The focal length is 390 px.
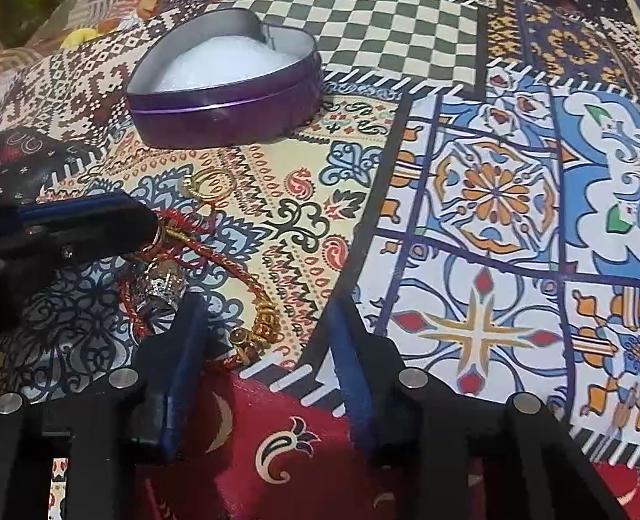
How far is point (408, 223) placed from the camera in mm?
151

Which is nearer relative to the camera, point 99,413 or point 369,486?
point 99,413

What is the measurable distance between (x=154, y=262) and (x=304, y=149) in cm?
8.7

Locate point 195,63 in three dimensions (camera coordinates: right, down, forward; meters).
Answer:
(-0.067, -0.107, 0.186)

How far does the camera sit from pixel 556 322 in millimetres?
119

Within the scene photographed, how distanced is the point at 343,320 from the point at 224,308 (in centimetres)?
4.5

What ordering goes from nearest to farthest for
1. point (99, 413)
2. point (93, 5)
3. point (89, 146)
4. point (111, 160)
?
point (99, 413) < point (111, 160) < point (89, 146) < point (93, 5)

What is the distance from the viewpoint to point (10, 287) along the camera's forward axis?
0.249 ft

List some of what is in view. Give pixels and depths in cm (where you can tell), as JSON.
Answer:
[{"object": "bedspread", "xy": [558, 196], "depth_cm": 14.8}, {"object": "gold chain", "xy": [265, 322]}, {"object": "red cord bracelet", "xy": [212, 262]}]

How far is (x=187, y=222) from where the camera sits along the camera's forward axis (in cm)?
15.4

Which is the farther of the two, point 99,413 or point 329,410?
point 329,410

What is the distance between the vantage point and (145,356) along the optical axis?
3.22 inches

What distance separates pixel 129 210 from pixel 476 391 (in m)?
0.130

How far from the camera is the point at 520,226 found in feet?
0.476

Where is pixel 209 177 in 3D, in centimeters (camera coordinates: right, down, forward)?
(-5.1, -3.7, 17.0)

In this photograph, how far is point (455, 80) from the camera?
190 millimetres

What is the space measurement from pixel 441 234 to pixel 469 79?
10.6cm

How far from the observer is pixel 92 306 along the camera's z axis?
13.1 centimetres
